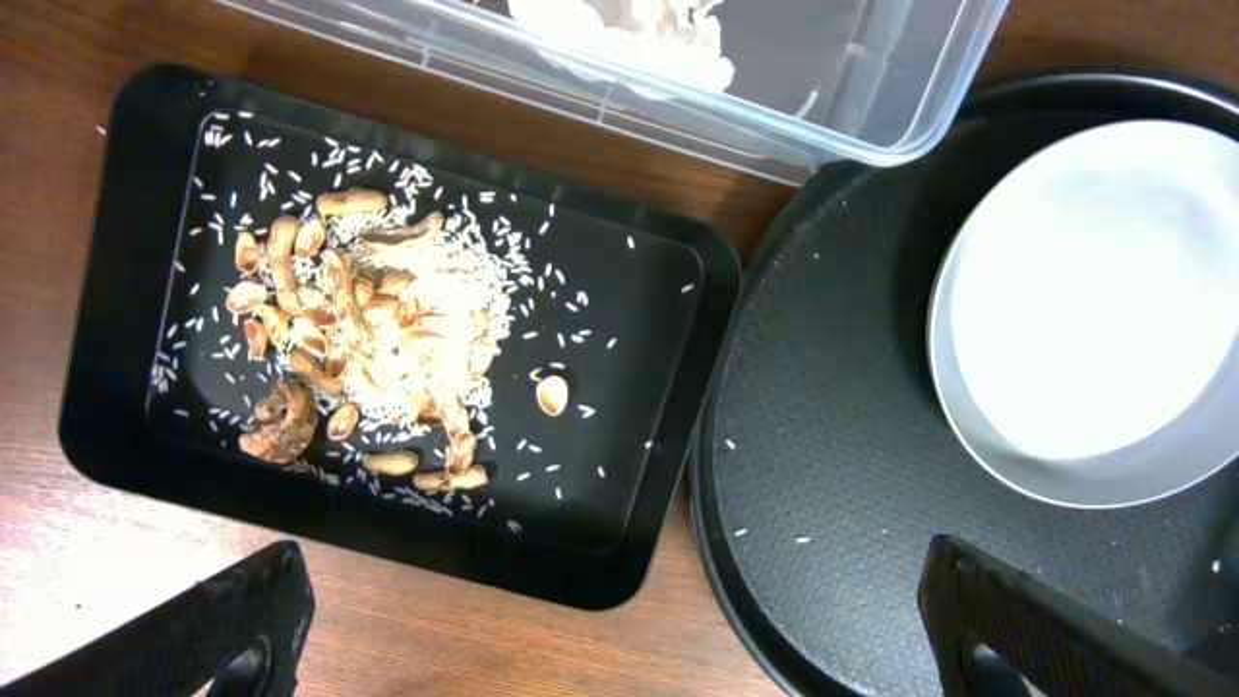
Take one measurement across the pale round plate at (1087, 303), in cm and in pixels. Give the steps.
Actual size: about 18.8 cm
Edges: (1083, 132), (1083, 506)
Apparent size = 506 - 132 = 374 px
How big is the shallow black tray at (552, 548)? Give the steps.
Actual size: about 27.5 cm
Edges: (90, 261), (695, 419)
Apparent size = sqrt((695 - 90)^2 + (419 - 261)^2) = 625 px
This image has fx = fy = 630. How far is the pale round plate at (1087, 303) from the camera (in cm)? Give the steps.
Depth = focal length * actual size / apparent size = 630 * 18.8 / 374 = 31.7 cm
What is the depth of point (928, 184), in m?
0.307
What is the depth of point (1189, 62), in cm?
30.5
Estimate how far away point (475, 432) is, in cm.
32.0
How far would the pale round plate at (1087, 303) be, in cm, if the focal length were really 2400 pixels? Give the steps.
Depth = focal length * actual size / apparent size = 2400 * 18.8 / 374 = 120.6 cm
